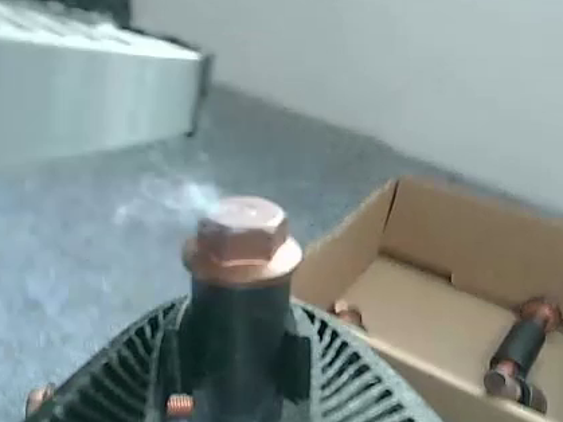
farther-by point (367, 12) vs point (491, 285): 16 cm
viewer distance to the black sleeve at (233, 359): 11 cm
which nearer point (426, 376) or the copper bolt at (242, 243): the copper bolt at (242, 243)
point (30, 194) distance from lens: 44 cm
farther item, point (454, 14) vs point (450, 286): point (454, 14)
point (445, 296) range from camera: 36 cm
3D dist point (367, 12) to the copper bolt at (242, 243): 47 cm
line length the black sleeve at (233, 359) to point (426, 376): 15 cm
